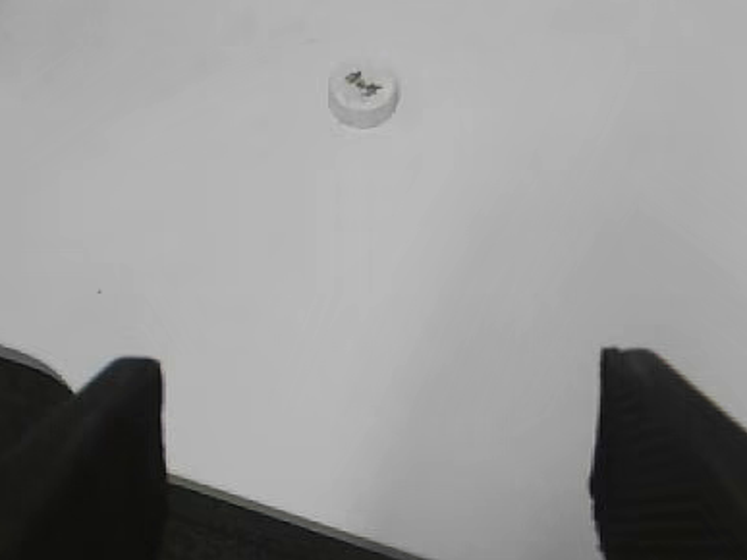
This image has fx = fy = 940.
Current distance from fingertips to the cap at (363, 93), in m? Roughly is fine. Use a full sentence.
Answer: From the end effector fingertips to the cap at (363, 93) it is 0.30m.
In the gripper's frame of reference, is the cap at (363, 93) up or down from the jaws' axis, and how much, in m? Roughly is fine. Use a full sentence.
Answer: The TCP, moving up or down in the tool frame to center on the cap at (363, 93), needs to go 0.04m down.
